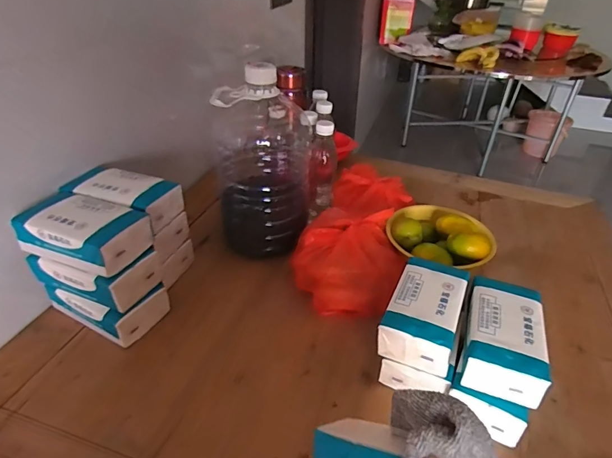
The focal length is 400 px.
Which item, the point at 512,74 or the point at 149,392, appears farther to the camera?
the point at 512,74

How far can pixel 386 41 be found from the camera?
2656 millimetres

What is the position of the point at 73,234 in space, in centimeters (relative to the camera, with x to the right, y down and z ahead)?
(-30.4, 0.7, 54.5)

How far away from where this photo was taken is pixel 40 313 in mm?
660

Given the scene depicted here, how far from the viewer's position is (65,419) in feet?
1.723

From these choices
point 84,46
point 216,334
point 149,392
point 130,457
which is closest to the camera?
point 130,457

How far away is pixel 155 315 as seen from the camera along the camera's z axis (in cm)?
63.3

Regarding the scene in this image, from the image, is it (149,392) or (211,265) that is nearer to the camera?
(149,392)

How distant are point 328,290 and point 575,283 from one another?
460mm

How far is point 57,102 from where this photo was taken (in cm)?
65.4

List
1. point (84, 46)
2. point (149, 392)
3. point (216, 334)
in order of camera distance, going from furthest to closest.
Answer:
point (84, 46)
point (216, 334)
point (149, 392)

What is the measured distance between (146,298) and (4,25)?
0.395 meters

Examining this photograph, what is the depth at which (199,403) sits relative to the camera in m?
0.531

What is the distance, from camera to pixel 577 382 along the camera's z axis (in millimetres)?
552

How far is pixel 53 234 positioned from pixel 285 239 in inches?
14.61

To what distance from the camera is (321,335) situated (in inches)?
24.35

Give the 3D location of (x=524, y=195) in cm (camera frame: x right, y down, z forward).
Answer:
(54.0, -8.1, 96.4)

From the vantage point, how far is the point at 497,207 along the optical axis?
920mm

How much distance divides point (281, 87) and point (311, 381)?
1.888 feet

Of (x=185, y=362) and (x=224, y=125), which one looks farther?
(x=224, y=125)

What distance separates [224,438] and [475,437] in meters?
0.339

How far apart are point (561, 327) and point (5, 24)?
2.959ft

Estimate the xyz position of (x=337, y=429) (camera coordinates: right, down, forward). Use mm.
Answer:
(27, 164, 330)
